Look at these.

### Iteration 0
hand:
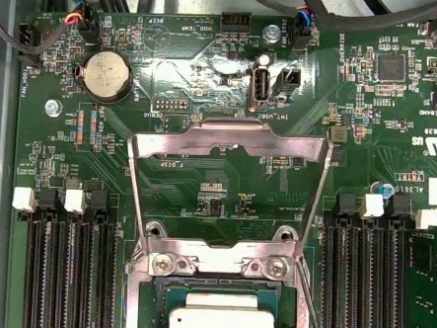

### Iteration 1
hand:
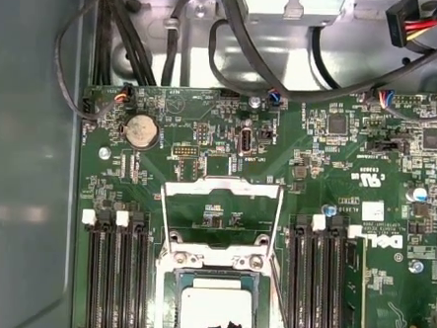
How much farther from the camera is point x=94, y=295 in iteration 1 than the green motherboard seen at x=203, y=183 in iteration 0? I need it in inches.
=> 2.7 inches.
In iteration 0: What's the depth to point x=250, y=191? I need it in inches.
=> 6.6 inches.
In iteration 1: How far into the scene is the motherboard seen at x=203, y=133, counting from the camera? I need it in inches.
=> 9.8 inches.
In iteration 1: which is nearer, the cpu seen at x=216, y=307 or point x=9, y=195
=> Point x=9, y=195.
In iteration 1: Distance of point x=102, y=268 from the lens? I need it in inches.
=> 9.3 inches.
